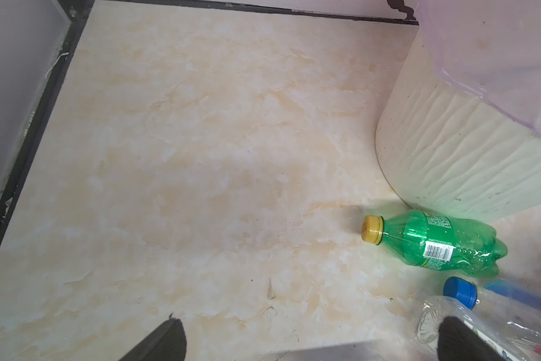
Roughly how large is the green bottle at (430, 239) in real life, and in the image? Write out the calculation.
Actual size ≈ 16.5 cm
Edge pixels: (362, 226), (505, 254)
Size in pixels = √((505 - 362)² + (254 - 226)²) = 146 px
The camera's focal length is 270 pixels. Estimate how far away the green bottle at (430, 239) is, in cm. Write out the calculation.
Depth = focal length × actual size / size in pixels = 270 × 16.5 / 146 = 30.5 cm
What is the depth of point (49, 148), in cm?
34.1
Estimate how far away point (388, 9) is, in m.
0.56
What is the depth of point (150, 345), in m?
0.08
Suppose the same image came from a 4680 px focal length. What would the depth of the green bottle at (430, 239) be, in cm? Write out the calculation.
Depth = focal length × actual size / size in pixels = 4680 × 16.5 / 146 = 528.9 cm
